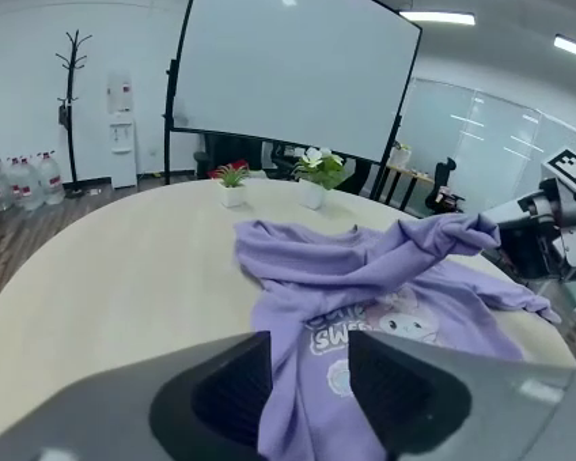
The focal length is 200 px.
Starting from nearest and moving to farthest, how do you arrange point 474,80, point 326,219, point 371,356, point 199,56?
1. point 371,356
2. point 326,219
3. point 199,56
4. point 474,80

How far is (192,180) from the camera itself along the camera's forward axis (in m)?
2.577

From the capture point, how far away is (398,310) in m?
0.236

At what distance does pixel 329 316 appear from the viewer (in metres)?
0.211

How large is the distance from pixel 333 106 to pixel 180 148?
2.254 m

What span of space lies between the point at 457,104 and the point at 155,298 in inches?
161.55

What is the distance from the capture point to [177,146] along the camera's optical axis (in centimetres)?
240.5

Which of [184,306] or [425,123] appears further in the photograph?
[425,123]

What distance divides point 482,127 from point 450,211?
1.459 meters

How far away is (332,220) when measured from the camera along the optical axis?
46.9 centimetres

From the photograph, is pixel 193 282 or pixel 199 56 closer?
pixel 193 282

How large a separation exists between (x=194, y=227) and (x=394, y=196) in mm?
3512

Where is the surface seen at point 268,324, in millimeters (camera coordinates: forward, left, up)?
(191, 20, -92)

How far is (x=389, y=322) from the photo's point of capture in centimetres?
21.7

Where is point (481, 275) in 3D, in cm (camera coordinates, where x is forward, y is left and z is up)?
(33.9, -42.8, -10.0)

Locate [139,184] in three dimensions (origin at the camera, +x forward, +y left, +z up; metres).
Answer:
(2.196, 1.803, 0.556)

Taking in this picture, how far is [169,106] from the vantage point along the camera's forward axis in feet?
2.555

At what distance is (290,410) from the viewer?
0.124 meters

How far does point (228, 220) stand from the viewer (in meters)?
0.384

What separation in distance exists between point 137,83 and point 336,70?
2252 mm

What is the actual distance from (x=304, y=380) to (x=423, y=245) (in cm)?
19.0

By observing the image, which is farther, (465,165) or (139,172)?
(465,165)

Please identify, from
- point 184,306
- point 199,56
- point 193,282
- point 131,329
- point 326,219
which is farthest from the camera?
point 199,56
